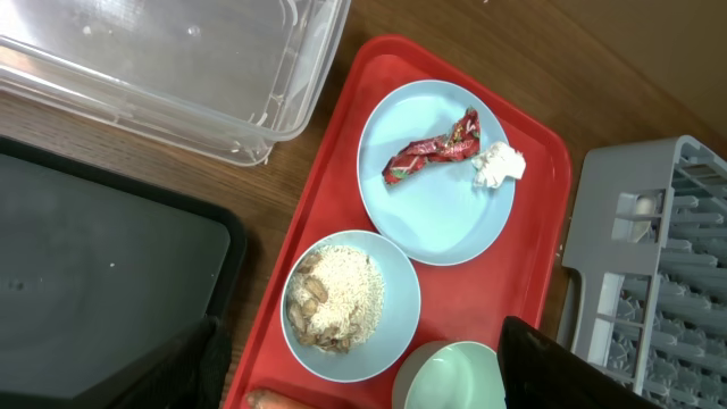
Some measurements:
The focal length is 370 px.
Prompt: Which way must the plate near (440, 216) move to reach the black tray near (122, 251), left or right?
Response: left

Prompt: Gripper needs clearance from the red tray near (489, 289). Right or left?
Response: left

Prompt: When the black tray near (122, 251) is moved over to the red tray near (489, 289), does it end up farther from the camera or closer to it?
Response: farther

